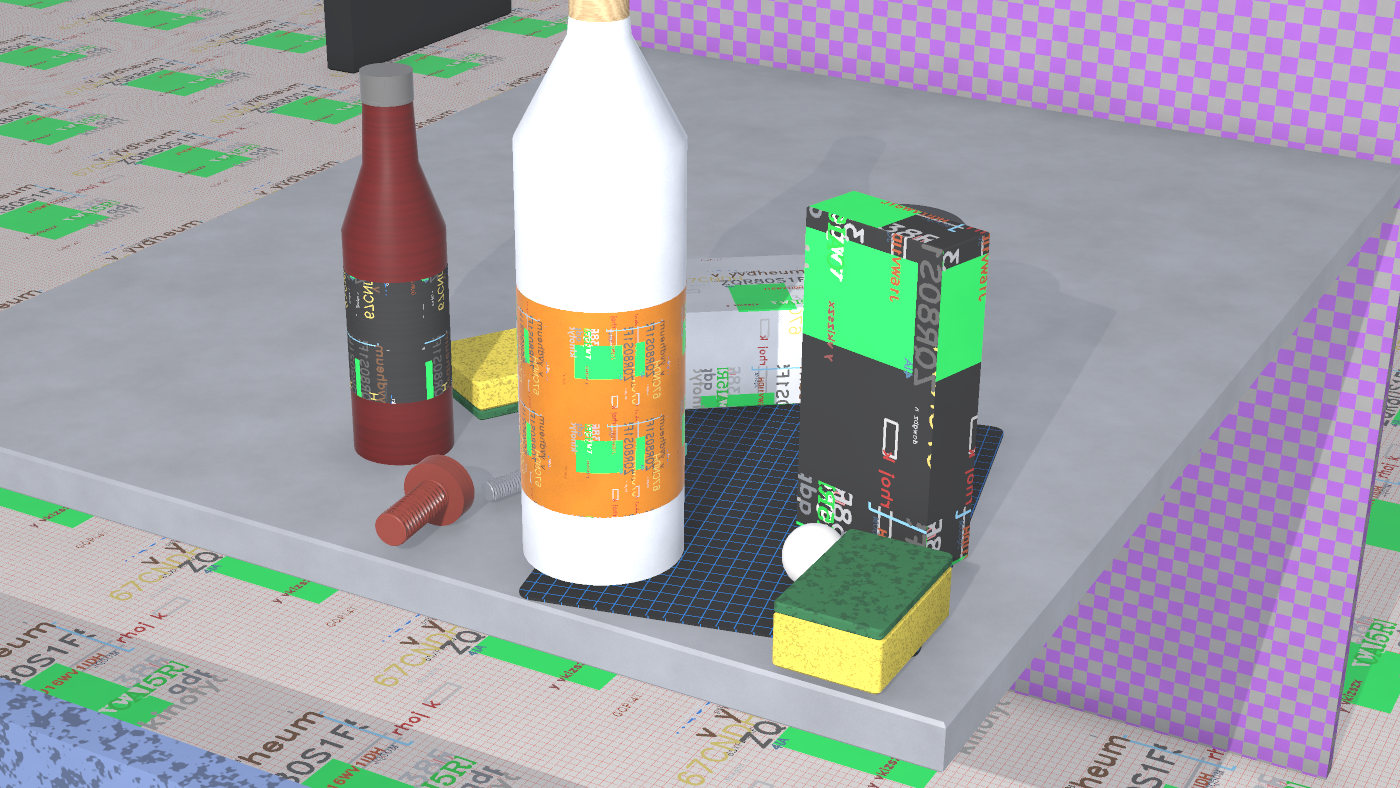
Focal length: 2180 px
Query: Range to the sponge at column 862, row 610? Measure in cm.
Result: I'd say 105.5 centimeters.
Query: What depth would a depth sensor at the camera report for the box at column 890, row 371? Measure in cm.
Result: 113.1 centimeters from the camera.
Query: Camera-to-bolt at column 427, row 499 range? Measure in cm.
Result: 118.8 centimeters from the camera.
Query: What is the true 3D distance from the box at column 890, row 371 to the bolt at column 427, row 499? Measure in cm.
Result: 26.3 centimeters or so.
